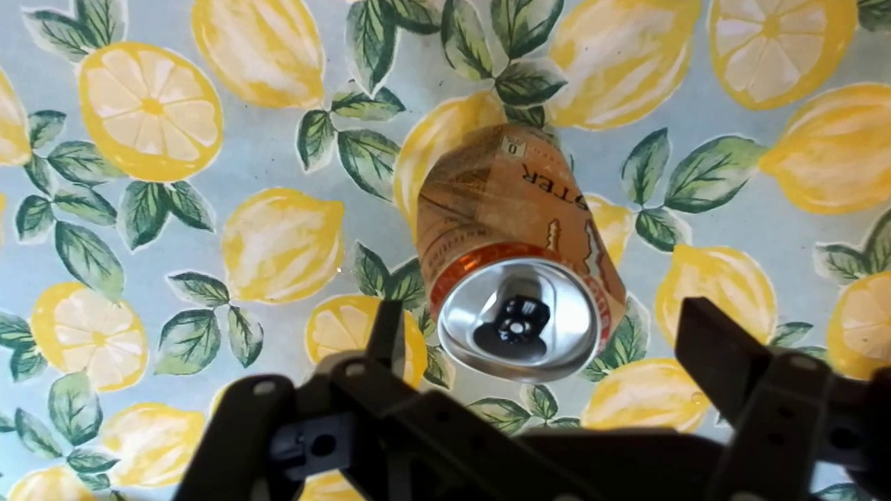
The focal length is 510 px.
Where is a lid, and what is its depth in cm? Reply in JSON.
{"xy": [518, 325], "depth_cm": 16.3}
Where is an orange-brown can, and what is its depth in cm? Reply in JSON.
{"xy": [518, 270], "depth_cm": 15.8}
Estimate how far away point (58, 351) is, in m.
0.336
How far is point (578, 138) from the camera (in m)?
0.281
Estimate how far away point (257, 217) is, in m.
0.301
